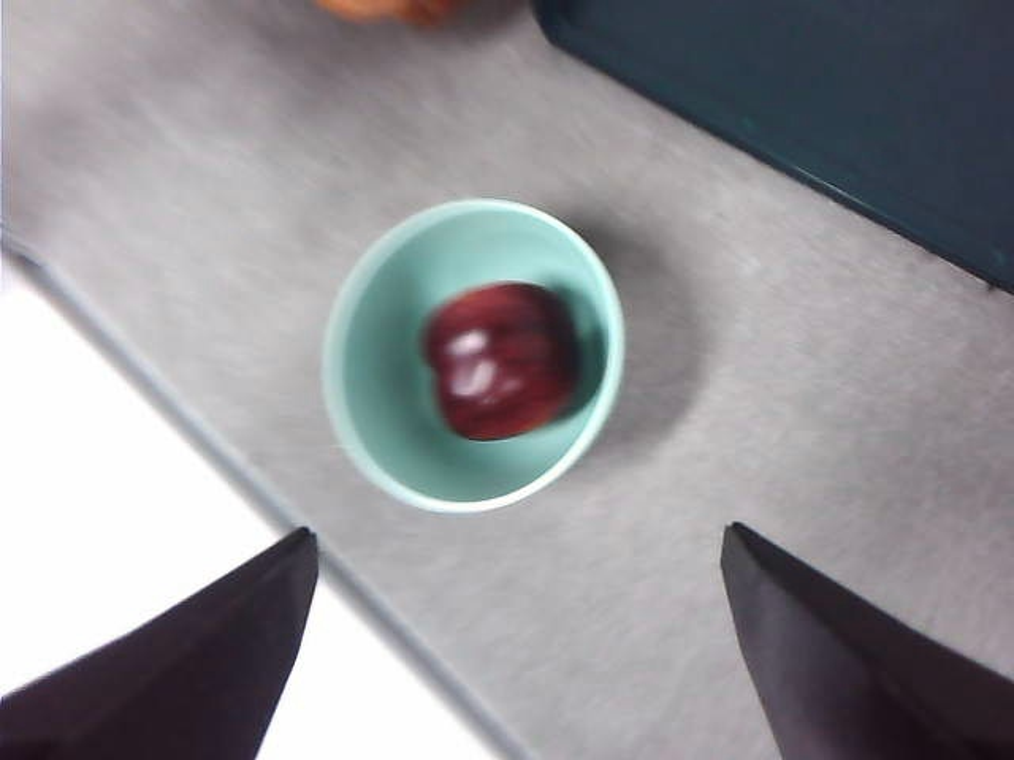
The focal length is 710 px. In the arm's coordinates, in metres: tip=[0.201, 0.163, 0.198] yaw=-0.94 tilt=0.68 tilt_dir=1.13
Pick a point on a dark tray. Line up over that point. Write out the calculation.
Dark tray: pixel (878, 102)
Where the gripper would land: (678, 542)
Gap right in the picture ≈ 0.086 m
Gap up in the picture ≈ 0.174 m
Picture right, in the arm's axes = (cos(yaw), sin(yaw)) = (cos(-0.94), sin(-0.94)) = (0.590, -0.808)
Picture up, in the arm's axes = (-sin(yaw), cos(yaw)) = (0.808, 0.590)
Move = gap right × picture right + gap up × picture up = 0.086 × (0.590, -0.808) + 0.174 × (0.808, 0.590) = (0.191, 0.033) m
New position = tip + move = (0.201, 0.163) + (0.191, 0.033) = (0.392, 0.196) m
Length of the move = √(0.191² + 0.033²) = 0.194 m
Lined up before moving (within 0.02 m)? 0.194 ≥ 0.02, so no
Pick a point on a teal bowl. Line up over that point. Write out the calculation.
Teal bowl: pixel (455, 246)
Where the gripper would land: (678, 542)
Gap right in the picture ≈ -0.081 m
Gap up in the picture ≈ 0.118 m
Picture right, in the arm's axes = (cos(yaw), sin(yaw)) = (cos(-0.94), sin(-0.94)) = (0.590, -0.808)
Picture up, in the arm's axes = (-sin(yaw), cos(yaw)) = (0.808, 0.590)
Move = gap right × picture right + gap up × picture up = -0.081 × (0.590, -0.808) + 0.118 × (0.808, 0.590) = (0.048, 0.135) m
New position = tip + move = (0.201, 0.163) + (0.048, 0.135) = (0.249, 0.298) m
Length of the move = √(0.048² + 0.135²) = 0.143 m
Lined up before moving (within 0.02 m)? 0.143 ≥ 0.02, so no
